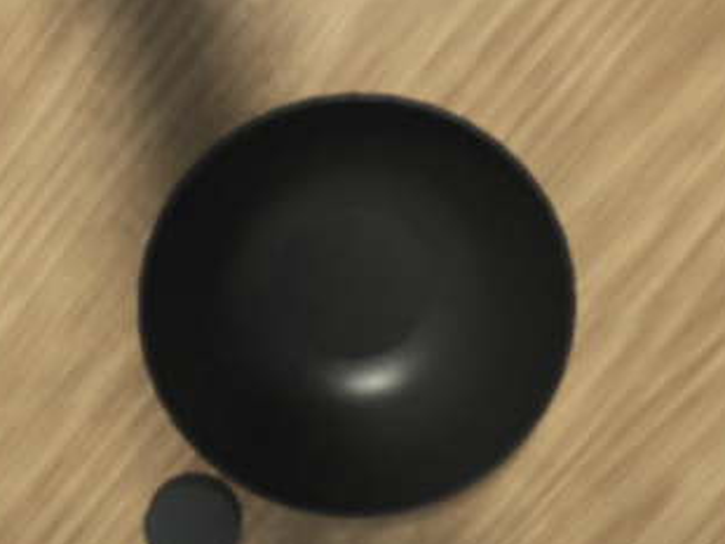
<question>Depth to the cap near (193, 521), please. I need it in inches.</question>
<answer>18.4</answer>
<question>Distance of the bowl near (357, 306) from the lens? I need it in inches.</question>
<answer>18.1</answer>
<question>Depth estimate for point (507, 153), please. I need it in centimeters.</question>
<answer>38.5</answer>
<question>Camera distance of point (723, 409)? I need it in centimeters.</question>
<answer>48.5</answer>
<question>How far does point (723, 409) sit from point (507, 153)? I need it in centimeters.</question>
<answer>20.2</answer>
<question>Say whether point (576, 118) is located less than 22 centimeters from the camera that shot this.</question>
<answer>No.</answer>
